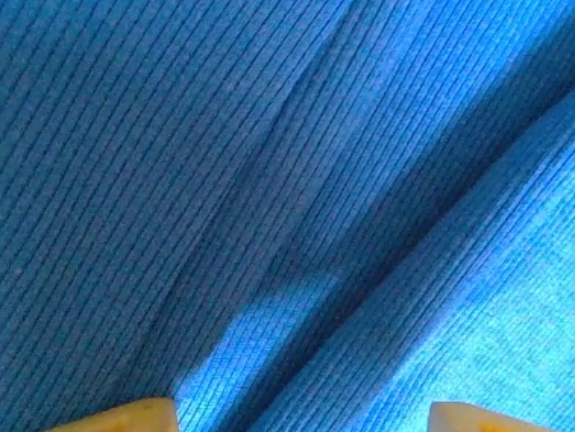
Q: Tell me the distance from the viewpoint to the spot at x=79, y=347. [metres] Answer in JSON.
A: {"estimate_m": 0.087}
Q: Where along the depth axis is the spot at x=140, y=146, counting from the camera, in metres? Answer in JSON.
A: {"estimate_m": 0.080}
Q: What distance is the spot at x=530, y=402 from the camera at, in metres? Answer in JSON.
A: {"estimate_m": 0.129}
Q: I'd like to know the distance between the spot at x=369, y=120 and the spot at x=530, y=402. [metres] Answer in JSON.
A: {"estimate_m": 0.078}
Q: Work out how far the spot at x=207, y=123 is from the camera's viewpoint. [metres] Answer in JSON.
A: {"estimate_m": 0.081}
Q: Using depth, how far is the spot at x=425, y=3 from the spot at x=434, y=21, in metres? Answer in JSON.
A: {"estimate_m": 0.003}
